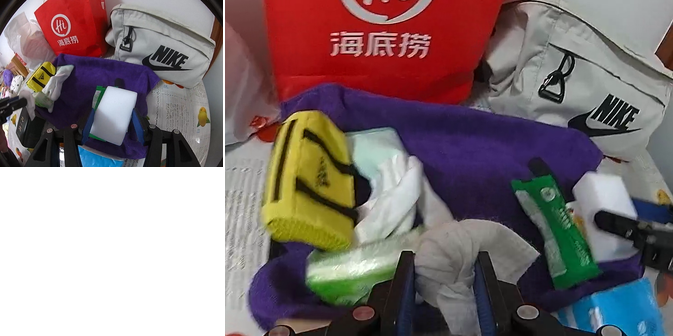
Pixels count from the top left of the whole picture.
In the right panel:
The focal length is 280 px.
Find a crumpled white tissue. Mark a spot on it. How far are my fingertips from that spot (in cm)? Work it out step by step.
Where the fingertips would meet: pixel (443, 261), depth ≈ 13.1 cm
Crumpled white tissue: pixel (466, 250), depth ≈ 11.9 cm
Forward = object depth - fingertip depth = 11.9 - 13.1 = -1.2 cm
Right of the fingertips ≈ 1.0 cm
Down from the fingertips ≈ -0.8 cm
Straight-line distance = sqrt(forward^2 + right^2 + down^2) = sqrt((-1.2)^2 + 1.0^2 + (-0.8)^2) = 1.8 cm
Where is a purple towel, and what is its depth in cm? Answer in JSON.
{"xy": [484, 149], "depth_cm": 31.4}
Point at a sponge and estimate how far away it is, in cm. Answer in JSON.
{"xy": [605, 200], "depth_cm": 22.2}
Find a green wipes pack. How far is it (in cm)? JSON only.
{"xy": [343, 273], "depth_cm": 14.6}
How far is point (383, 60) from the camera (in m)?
0.255
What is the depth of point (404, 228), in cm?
19.4
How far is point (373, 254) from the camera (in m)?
0.152
